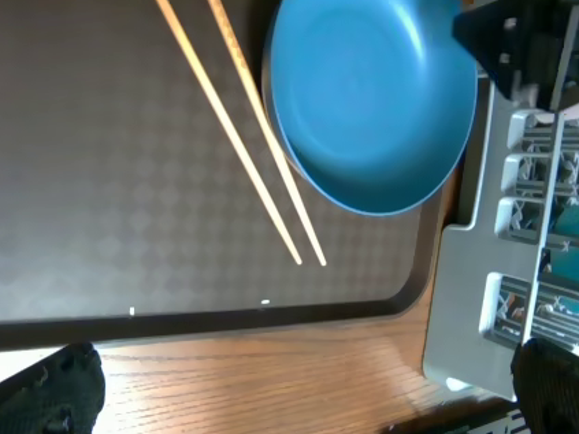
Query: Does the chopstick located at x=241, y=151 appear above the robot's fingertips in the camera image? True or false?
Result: true
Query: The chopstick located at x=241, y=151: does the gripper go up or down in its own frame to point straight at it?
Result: down
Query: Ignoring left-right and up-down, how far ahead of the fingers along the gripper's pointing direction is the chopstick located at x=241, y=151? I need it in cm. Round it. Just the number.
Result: 24
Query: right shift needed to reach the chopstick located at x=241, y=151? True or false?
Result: false
